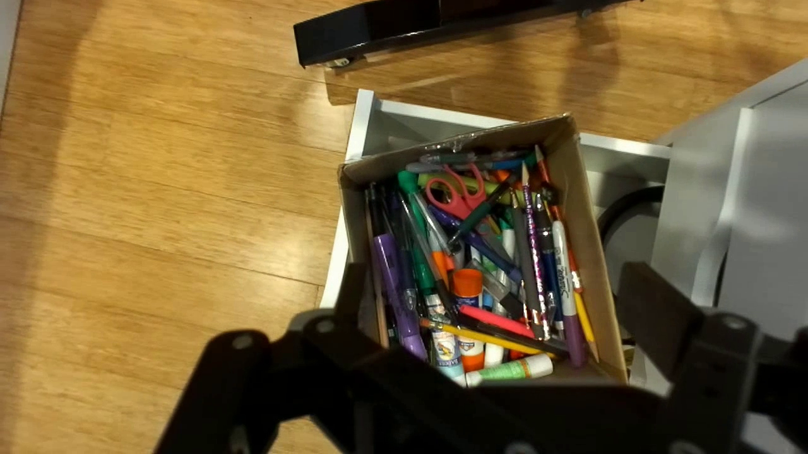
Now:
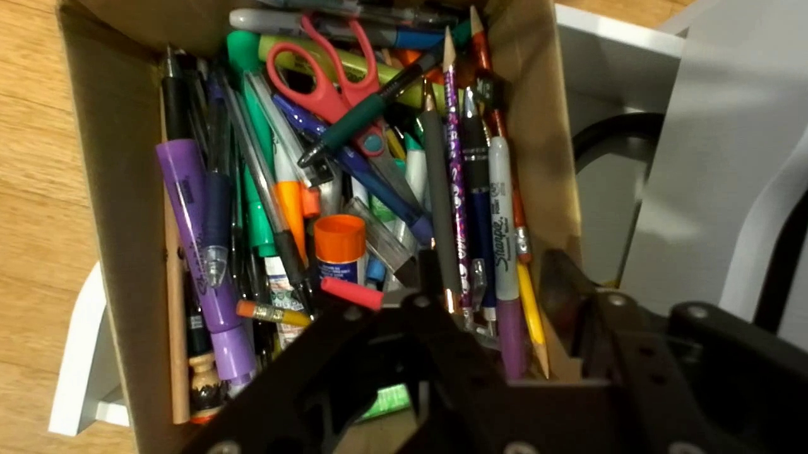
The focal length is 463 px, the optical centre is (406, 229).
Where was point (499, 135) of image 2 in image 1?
[557, 219]
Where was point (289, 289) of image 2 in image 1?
[441, 312]
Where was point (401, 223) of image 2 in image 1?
[501, 272]
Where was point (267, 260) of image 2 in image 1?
[427, 296]
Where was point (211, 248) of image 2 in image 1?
[408, 290]
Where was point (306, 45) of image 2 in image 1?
[445, 176]
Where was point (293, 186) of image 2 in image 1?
[440, 253]
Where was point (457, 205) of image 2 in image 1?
[535, 261]
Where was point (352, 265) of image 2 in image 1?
[476, 297]
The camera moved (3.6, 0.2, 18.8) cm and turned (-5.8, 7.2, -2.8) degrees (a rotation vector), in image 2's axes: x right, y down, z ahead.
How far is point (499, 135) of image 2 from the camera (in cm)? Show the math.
Same point in image 1: (557, 219)
Lens distortion: small
Corrected for the turn = (557, 219) rotated by (5.8, -7.2, 2.8) degrees = (497, 179)
Shift in y = 179 - 135 = 44 px
Pixels from centre = 179 - 229 = -50 px
Depth = (focal length · move down - pixels from centre · move ahead) / shift = (463 · 0.2 - (-50) · 18.8) / 44 = (92.6 - (-940)) / 44 = 1032.6 / 44 = 23.5 cm
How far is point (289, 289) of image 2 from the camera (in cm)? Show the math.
Same point in image 1: (441, 312)
Lens distortion: small
Corrected for the turn = (441, 312) rotated by (5.8, -7.2, 2.8) degrees = (380, 264)
Shift in x = 380 - 289 = 91 px
Pixels from centre = 380 - 406 = -26 px
Depth = (focal length · move right - pixels from centre · move ahead) / shift = (463 · 3.6 - (-26) · 18.8) / 91 = (1666.8 - (-488.8)) / 91 = 2155.6 / 91 = 23.7 cm
